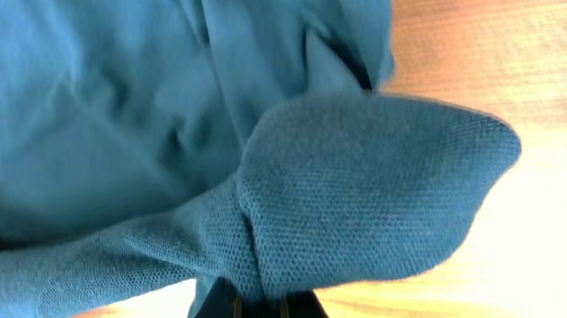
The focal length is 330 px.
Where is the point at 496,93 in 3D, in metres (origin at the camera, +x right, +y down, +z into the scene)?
(0.134, -0.042, 0.210)

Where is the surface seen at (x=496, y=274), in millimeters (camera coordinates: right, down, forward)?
(154, 84, 244)

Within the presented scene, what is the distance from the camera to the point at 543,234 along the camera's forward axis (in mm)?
230

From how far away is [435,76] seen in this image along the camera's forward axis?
21.4 cm

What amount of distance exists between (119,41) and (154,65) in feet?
0.111

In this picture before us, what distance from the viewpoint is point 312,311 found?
0.062m

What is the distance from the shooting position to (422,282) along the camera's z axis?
258mm

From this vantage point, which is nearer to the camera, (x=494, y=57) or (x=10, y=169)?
(x=494, y=57)

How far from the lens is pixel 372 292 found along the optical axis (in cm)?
26.8

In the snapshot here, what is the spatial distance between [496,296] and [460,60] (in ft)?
0.573

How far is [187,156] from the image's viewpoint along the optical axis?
254 mm

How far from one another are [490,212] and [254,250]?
21.3cm

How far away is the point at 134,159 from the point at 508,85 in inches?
10.65

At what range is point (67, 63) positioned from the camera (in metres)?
0.250

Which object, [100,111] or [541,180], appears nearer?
[541,180]

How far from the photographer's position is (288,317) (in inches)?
2.35

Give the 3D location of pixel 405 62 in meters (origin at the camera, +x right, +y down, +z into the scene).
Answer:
(0.079, -0.063, 0.214)

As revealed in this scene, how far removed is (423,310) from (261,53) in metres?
0.234

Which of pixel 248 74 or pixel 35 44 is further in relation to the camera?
pixel 35 44

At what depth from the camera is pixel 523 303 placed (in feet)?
0.806

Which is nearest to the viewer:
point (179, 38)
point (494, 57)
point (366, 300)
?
point (494, 57)

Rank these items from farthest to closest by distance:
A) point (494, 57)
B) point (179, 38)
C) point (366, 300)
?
point (366, 300) > point (179, 38) > point (494, 57)

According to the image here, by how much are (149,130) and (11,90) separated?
0.135 meters
